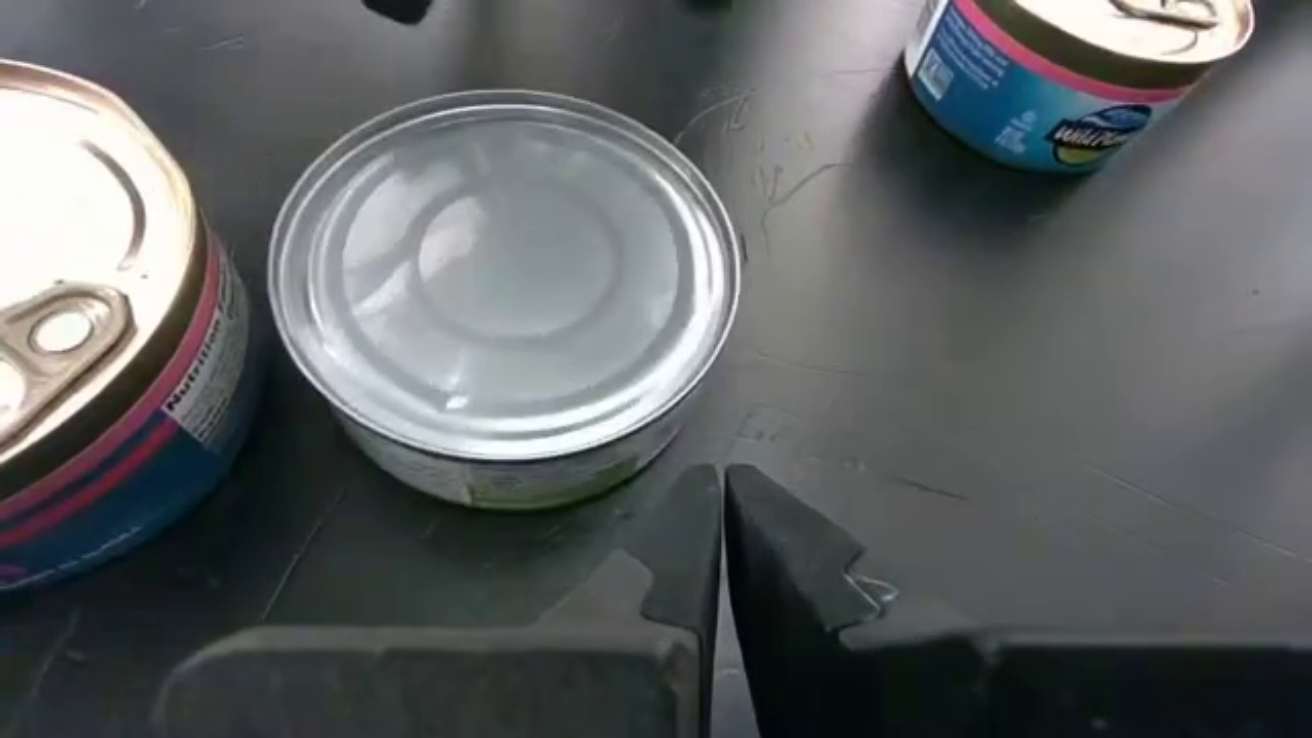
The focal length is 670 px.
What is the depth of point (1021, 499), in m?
0.147
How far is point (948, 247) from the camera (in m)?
0.180
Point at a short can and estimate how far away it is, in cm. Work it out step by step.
Pixel: (505, 288)
Edges: (297, 182), (689, 392)
Size in pixels = sqrt((689 - 297)**2 + (392 - 182)**2) = 445 px
Actual size ~ 7.7 cm
Distance = focal length * actual size / size in pixels = 670 * 7.7 / 445 = 11.6 cm
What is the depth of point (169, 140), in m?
0.159
